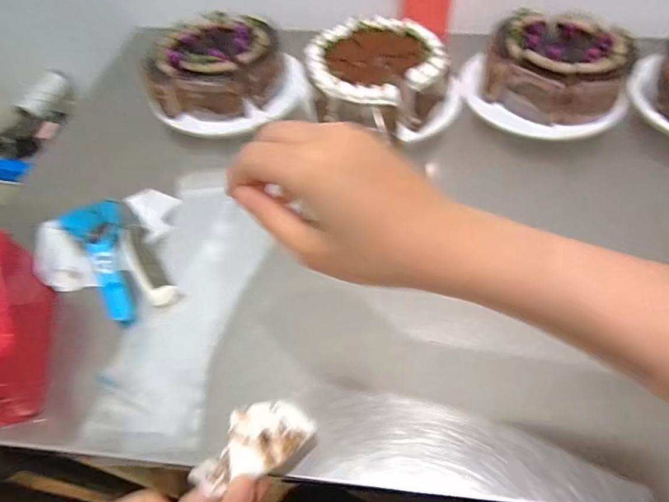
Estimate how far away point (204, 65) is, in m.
0.550
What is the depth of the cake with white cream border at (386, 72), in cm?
55.8
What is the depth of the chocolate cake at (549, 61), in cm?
55.6
